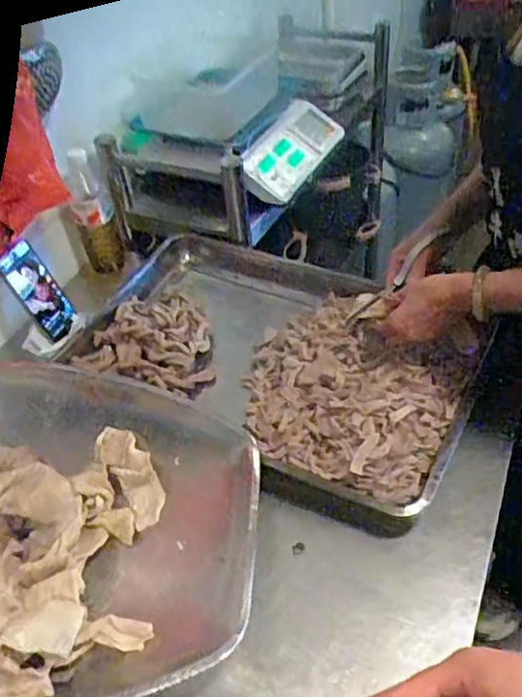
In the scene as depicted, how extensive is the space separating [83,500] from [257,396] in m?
0.249

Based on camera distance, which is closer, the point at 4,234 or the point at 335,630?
the point at 335,630

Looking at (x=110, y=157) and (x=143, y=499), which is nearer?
(x=143, y=499)

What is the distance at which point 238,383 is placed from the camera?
2.894 ft

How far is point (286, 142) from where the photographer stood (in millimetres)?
1099

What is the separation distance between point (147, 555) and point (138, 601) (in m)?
0.053

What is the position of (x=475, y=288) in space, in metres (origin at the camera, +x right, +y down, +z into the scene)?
(0.242, -0.067, 0.711)

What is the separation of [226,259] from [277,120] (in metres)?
0.276

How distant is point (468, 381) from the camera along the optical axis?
0.821 m

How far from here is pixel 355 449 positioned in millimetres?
719

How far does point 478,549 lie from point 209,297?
534 mm

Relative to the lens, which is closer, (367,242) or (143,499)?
(143,499)

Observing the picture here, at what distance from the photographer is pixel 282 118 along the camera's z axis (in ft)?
3.677

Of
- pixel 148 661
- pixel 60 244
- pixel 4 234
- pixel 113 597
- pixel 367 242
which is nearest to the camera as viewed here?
pixel 148 661

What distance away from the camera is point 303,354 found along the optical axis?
824mm

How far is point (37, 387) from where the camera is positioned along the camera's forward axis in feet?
2.572

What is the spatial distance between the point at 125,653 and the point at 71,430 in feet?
0.949

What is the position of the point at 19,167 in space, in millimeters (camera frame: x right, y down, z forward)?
(-320, -239, 858)

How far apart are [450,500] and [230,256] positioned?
1.745 feet

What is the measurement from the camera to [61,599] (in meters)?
0.596

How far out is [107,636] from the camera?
23.83 inches

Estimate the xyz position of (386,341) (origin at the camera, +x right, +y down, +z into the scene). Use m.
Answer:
(0.158, -0.009, 0.792)

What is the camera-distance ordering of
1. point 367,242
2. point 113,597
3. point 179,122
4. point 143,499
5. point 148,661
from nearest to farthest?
point 148,661, point 113,597, point 143,499, point 179,122, point 367,242
